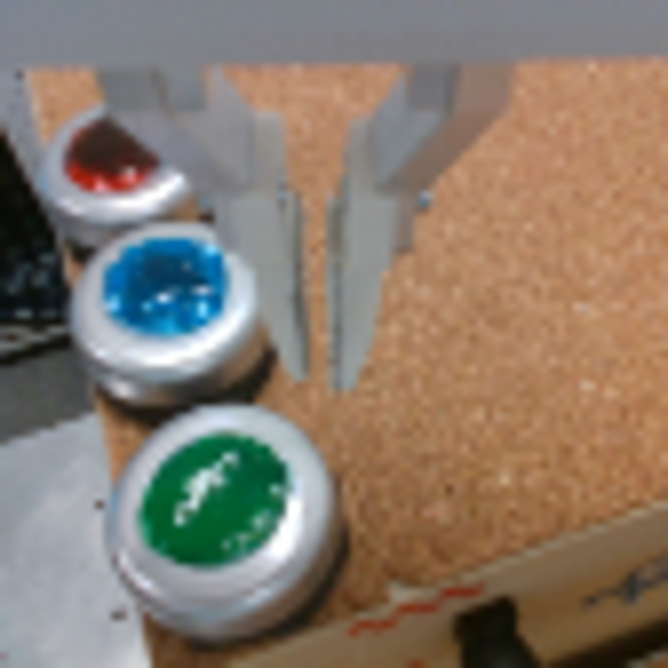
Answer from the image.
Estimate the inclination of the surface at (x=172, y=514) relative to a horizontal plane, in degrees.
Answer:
14°
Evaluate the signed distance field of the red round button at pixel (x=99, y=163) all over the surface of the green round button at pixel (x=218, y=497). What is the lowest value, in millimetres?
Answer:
112 mm
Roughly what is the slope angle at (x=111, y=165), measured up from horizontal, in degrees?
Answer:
8°
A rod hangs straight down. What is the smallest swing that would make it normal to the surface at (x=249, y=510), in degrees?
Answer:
14°
